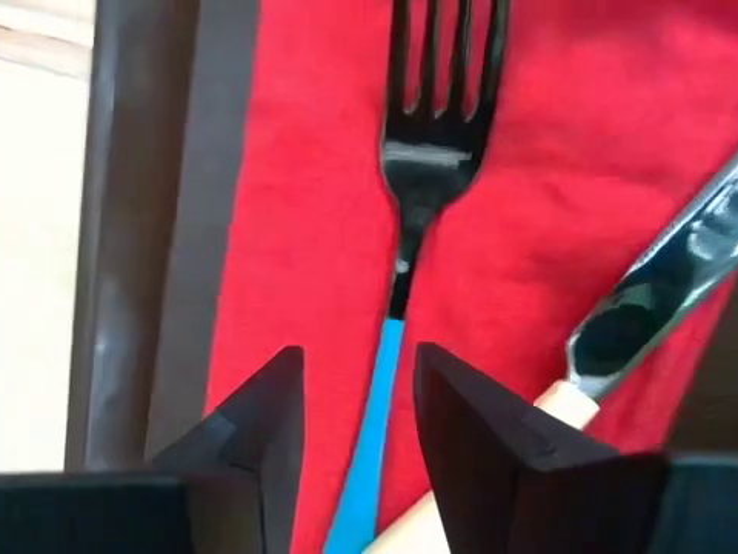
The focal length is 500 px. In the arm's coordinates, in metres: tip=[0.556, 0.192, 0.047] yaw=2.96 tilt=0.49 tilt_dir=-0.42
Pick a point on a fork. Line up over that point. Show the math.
Fork: at (425, 139)
Where the gripper would land: (399, 321)
Error right in the picture ≈ 0.005 m
Error up in the picture ≈ 0.047 m
Picture right, in the arm's axes = (cos(yaw), sin(yaw)) = (cos(2.96), sin(2.96)) = (-0.984, 0.181)
Picture up, in the arm's axes = (-sin(yaw), cos(yaw)) = (-0.181, -0.984)
Move = error right * picture right + error up * picture up = 0.005 * (-0.984, 0.181) + 0.047 * (-0.181, -0.984) = (-0.013, -0.045) m
Goal = tip + move = (0.556, 0.192) + (-0.013, -0.045) = (0.543, 0.147) m
Length of the move = sqrt((-0.013)^2 + (-0.045)^2) = 0.047 m
Lined up to begin with (within 0.02 m)? 0.047 >= 0.02, so no
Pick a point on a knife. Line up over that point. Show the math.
Knife: at (669, 263)
Where the gripper would land: (399, 321)
Error right in the picture ≈ 0.059 m
Error up in the picture ≈ 0.020 m
Picture right, in the arm's axes = (cos(yaw), sin(yaw)) = (cos(2.96), sin(2.96)) = (-0.984, 0.181)
Picture up, in the arm's axes = (-sin(yaw), cos(yaw)) = (-0.181, -0.984)
Move = error right * picture right + error up * picture up = 0.059 * (-0.984, 0.181) + 0.020 * (-0.181, -0.984) = (-0.062, -0.009) m
Goal = tip + move = (0.556, 0.192) + (-0.062, -0.009) = (0.494, 0.183) m
Length of the move = sqrt((-0.062)^2 + (-0.009)^2) = 0.063 m
Lined up to begin with (within 0.02 m)? 0.063 >= 0.02, so no
